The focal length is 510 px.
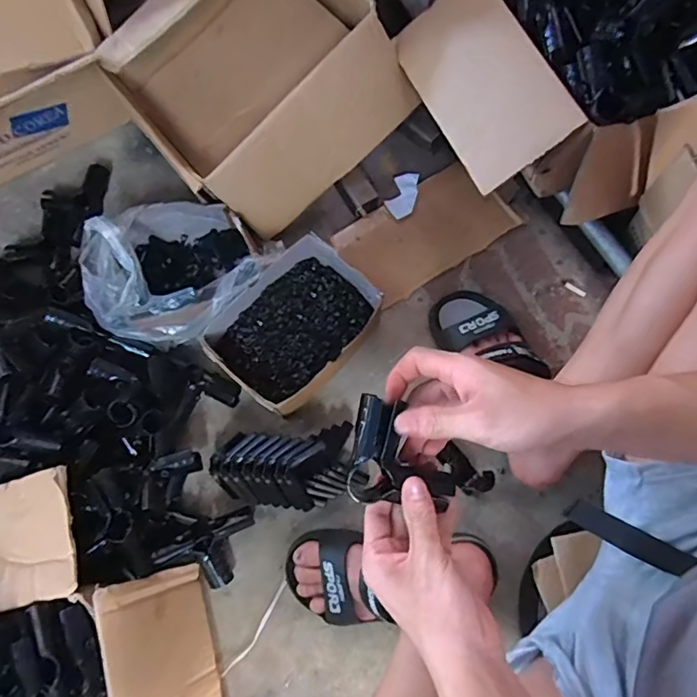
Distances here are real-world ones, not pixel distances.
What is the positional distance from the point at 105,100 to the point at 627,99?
0.712 meters

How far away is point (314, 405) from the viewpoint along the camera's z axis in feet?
2.342

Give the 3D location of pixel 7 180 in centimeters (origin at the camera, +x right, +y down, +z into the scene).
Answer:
(-55.5, -27.3, 83.4)

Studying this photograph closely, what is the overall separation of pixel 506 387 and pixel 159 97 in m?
0.757

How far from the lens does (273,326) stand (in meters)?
0.705

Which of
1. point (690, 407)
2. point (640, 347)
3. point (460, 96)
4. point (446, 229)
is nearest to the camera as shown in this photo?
point (690, 407)

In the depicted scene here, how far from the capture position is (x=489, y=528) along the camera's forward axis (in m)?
0.668

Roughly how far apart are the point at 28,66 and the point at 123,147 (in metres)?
0.158

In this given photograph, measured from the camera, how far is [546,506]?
67.0 cm

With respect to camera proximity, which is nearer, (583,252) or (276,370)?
(276,370)

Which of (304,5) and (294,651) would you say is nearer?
(294,651)

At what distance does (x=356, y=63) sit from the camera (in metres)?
0.685

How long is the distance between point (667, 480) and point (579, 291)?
0.378 m

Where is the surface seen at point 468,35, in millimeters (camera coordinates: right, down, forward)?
(151, -395, 646)

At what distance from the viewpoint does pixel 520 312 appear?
758 millimetres

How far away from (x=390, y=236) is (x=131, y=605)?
0.582 metres

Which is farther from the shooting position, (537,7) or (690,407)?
(537,7)

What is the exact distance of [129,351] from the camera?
672mm

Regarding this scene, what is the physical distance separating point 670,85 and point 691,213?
0.236 metres

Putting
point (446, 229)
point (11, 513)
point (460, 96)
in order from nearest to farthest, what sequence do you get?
point (11, 513), point (460, 96), point (446, 229)

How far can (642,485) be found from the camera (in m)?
0.460

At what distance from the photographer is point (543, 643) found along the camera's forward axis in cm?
46.6

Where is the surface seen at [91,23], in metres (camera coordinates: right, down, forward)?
(-0.402, -0.509, 0.801)
